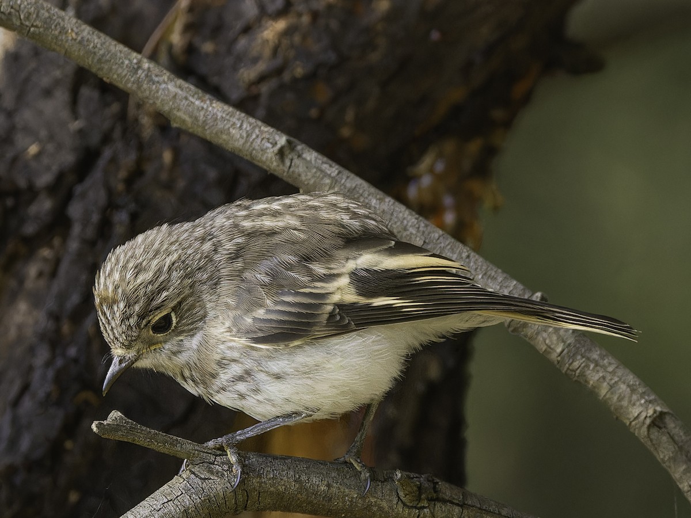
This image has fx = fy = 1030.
To pick up the small brown bird, how wide is it across (centimeters)? Digits only.
=> 4.6
Guess how far the small brown bird is from the lens. (Unit: centimeters) Digits only.
=> 20.9
